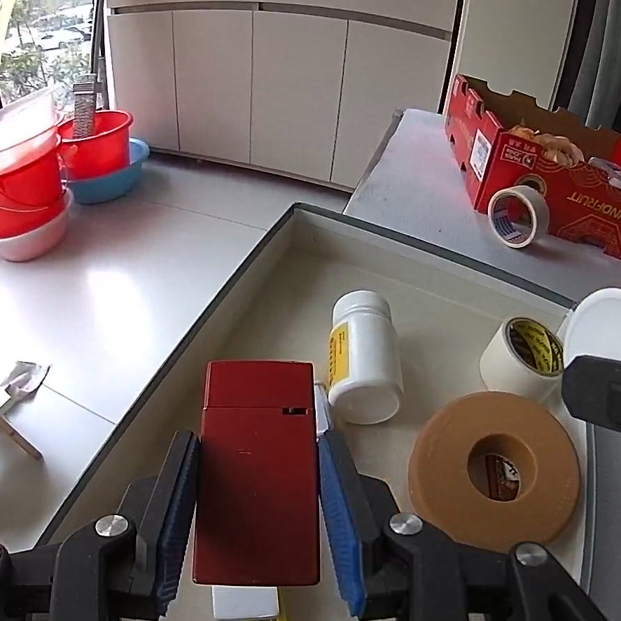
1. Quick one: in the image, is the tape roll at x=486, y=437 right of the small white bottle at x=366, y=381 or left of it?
right
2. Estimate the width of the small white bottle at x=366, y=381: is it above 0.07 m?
no
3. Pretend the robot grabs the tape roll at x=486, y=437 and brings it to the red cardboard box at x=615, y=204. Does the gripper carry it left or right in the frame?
right
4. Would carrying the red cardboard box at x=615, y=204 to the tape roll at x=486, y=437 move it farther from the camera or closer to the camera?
closer
